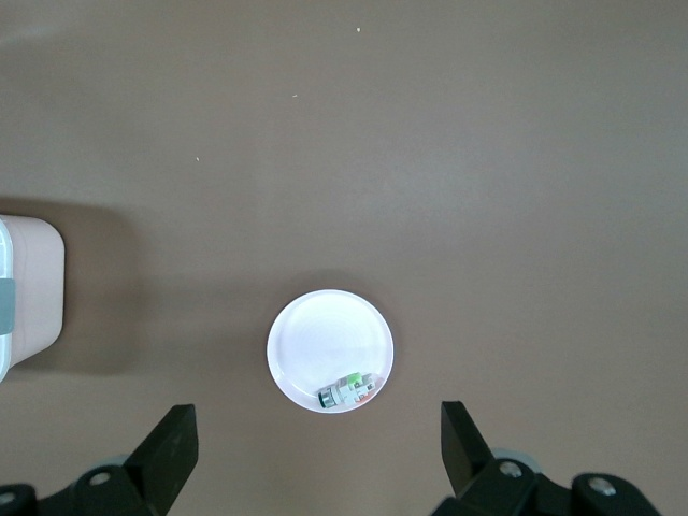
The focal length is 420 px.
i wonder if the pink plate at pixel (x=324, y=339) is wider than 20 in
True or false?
False.
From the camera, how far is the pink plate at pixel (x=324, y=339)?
61.8 cm.
